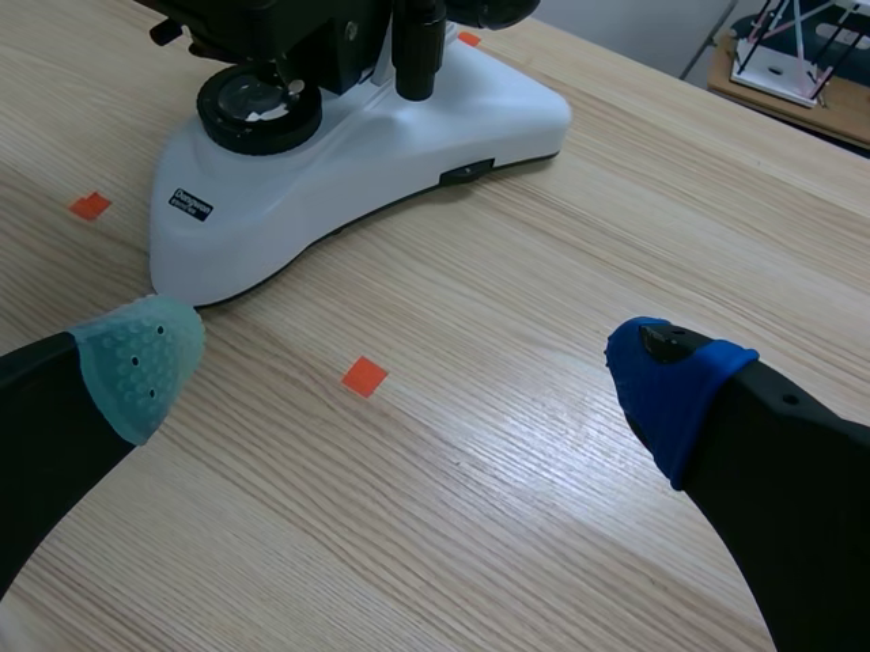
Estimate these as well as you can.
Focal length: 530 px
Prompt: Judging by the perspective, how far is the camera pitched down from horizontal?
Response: 61°

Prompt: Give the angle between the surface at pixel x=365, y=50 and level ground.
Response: 81°

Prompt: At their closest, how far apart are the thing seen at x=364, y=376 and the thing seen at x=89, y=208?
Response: 8 inches

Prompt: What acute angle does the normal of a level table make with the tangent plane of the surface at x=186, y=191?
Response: 70°

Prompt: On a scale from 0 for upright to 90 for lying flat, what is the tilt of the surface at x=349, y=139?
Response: 49°

